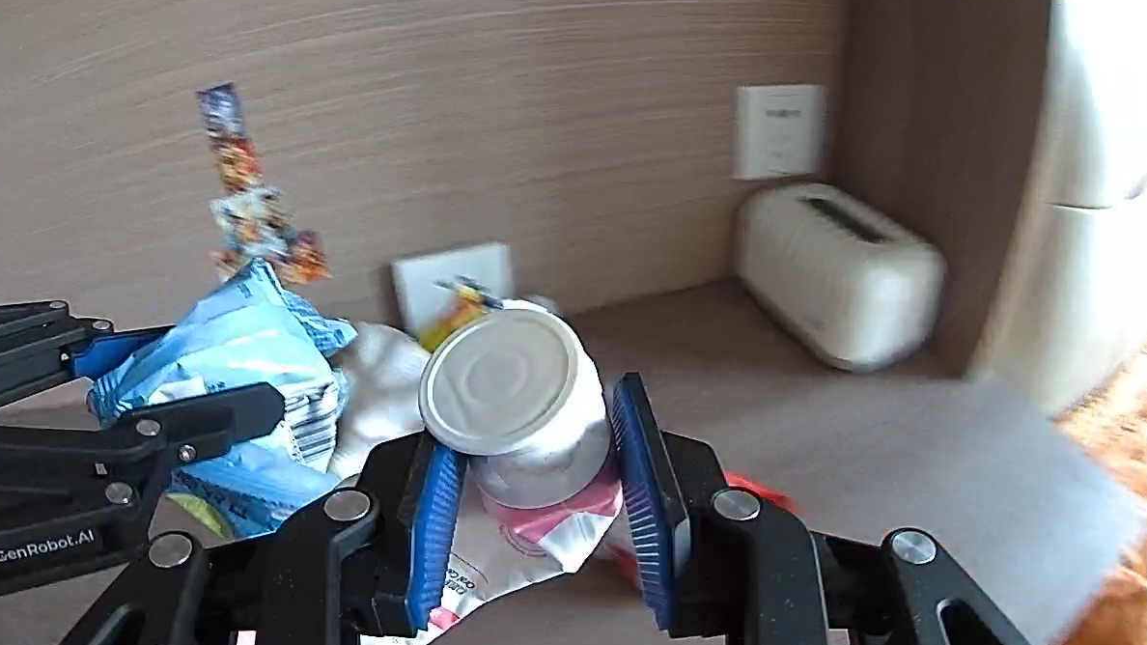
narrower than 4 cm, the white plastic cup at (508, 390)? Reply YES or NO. YES
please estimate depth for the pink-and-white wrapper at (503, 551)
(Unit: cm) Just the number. 11.5
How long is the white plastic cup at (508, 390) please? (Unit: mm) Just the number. 37
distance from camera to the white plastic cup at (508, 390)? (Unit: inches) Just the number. 3.9
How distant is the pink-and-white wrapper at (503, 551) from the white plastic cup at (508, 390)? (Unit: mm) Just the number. 43
